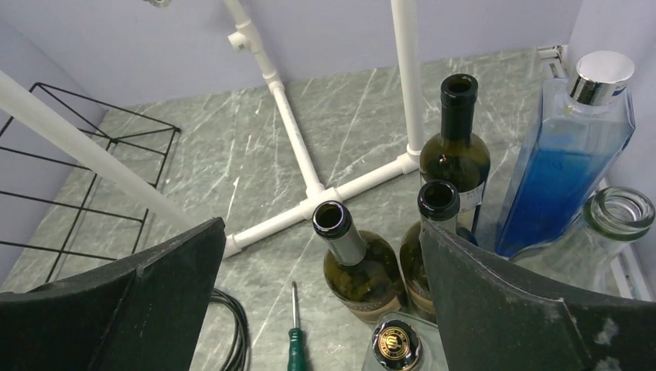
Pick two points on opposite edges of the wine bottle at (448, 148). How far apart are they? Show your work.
Real span ≈ 6.4 cm
Opposite edges: (426, 143), (489, 158)
Apparent span = sqrt((489 - 426)^2 + (158 - 143)^2) = 65 px
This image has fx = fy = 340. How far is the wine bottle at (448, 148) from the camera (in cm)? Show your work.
Distance = focal length * real span / apparent span = 340 * 6.4 / 65 = 33.5 cm
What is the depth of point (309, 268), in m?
0.541
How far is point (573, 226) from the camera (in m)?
0.229
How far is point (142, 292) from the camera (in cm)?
8.7
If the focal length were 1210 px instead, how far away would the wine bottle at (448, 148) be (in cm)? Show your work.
Distance = focal length * real span / apparent span = 1210 * 6.4 / 65 = 119.1 cm
